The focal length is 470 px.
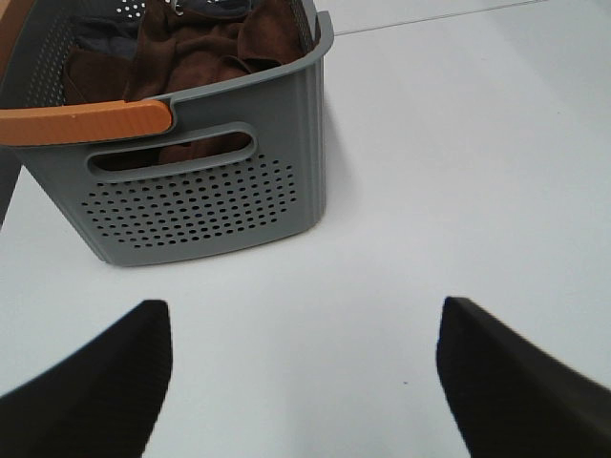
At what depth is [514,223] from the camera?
0.453 m

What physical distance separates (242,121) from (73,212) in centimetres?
16.5

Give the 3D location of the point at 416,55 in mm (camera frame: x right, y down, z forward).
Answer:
(157, -212, 659)

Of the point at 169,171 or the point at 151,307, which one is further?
the point at 169,171

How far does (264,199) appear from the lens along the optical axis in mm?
401

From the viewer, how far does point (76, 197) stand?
14.46 inches

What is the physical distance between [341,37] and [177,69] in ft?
1.015

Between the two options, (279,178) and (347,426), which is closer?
(347,426)

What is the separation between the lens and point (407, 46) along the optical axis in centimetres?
67.8

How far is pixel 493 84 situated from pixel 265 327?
426 millimetres

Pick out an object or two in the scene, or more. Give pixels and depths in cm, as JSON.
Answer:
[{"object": "grey perforated basket", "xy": [211, 200], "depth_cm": 38.5}, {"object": "dark reddish-brown towel", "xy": [205, 52], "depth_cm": 51.1}, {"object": "orange handle", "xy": [87, 120], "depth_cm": 30.1}, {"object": "grey cloth", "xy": [100, 39], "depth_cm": 54.8}]

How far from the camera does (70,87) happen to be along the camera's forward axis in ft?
1.572

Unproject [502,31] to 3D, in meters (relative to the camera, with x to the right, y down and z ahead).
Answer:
(0.285, -0.252, 0.680)

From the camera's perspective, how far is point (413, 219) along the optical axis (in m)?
0.467

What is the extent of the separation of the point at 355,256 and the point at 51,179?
26.1 cm

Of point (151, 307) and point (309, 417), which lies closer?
point (151, 307)

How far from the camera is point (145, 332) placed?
0.101 meters

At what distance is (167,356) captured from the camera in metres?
0.117
